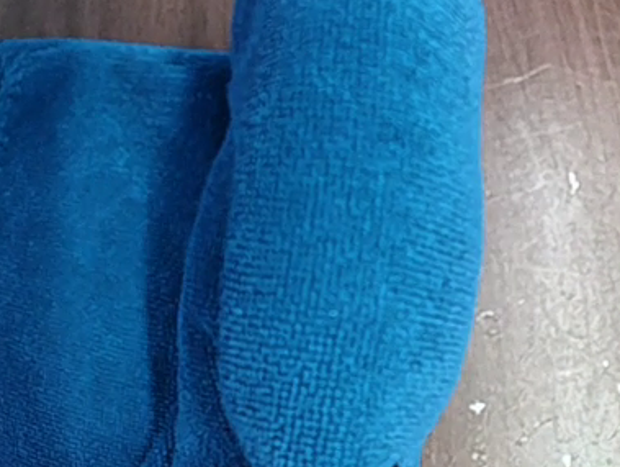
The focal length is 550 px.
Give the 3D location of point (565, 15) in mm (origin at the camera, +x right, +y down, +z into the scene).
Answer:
(77, -65, 145)

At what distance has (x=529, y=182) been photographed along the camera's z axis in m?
0.135

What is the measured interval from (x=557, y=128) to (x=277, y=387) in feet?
0.357

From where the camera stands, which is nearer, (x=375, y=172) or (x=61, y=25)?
(x=375, y=172)

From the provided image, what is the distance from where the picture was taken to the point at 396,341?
0.242 ft

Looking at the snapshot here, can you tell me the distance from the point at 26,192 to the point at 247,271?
3.31 inches

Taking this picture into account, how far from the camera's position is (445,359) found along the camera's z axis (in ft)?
0.266

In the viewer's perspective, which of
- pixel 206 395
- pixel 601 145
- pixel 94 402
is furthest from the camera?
pixel 601 145

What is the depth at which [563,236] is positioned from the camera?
0.435ft

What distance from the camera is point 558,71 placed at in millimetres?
141

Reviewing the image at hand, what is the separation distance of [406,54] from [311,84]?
0.57 inches

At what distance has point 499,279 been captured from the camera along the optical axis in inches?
5.15

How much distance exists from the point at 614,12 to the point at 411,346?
0.448 feet

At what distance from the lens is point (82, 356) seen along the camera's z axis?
4.68 inches

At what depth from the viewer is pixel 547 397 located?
0.410 feet

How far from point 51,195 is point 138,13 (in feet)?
0.195

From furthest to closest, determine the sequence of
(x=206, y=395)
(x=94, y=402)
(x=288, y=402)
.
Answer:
(x=94, y=402), (x=206, y=395), (x=288, y=402)

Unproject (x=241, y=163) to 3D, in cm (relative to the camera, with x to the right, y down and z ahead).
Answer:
(-1.0, -1.0, 8.1)

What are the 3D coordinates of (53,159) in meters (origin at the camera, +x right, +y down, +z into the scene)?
(-0.066, -0.018, 0.130)

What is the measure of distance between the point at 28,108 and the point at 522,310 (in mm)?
139

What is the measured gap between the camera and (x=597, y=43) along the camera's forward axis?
0.143m

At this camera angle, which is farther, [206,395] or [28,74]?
[28,74]
